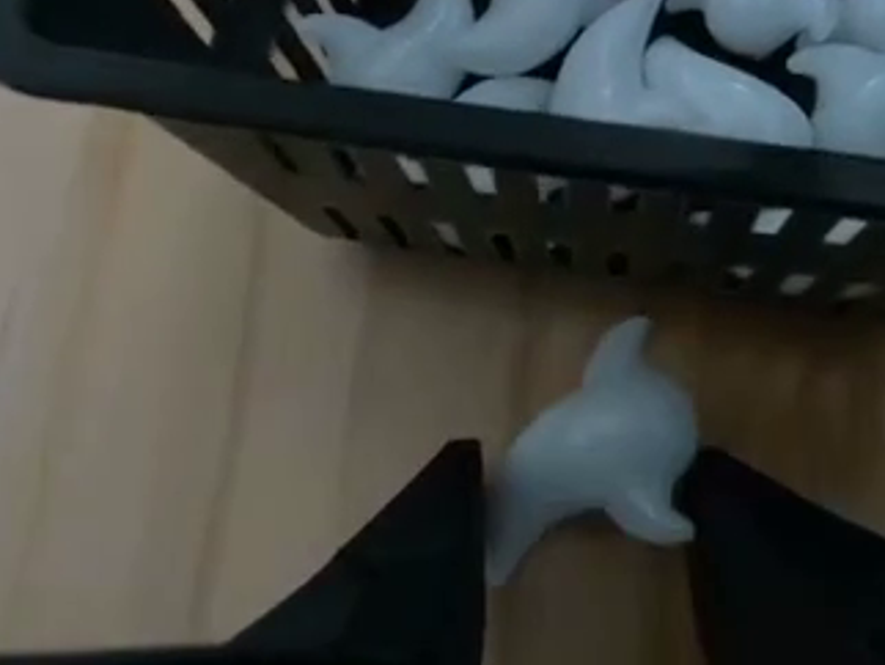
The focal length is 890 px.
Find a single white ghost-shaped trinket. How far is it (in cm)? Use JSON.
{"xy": [595, 449], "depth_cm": 9.6}
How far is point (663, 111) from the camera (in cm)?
10.4
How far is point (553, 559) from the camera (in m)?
0.100
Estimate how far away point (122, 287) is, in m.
0.114
